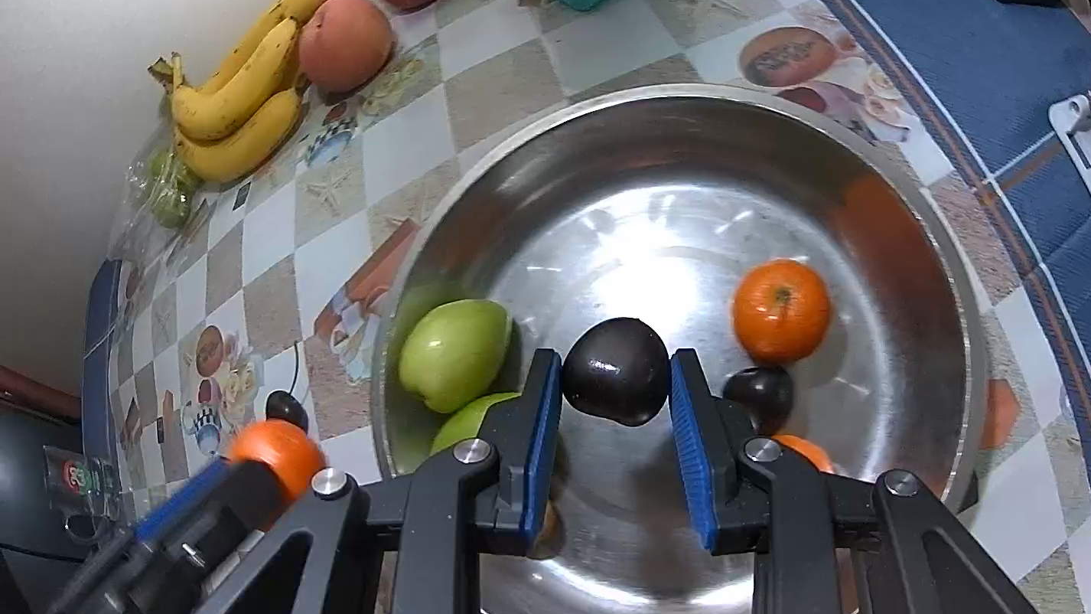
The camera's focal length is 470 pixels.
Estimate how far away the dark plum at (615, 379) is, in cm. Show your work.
Physical size ≈ 2.8 cm
Opposite edges: (604, 418), (634, 319)
Apparent size = √((634 − 604)² + (418 − 319)²) = 103 px
Depth = focal length × physical size / apparent size = 470 × 2.8 / 103 = 12.8 cm
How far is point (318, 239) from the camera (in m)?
0.256
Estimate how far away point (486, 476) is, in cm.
7.4
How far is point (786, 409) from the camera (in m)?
0.145
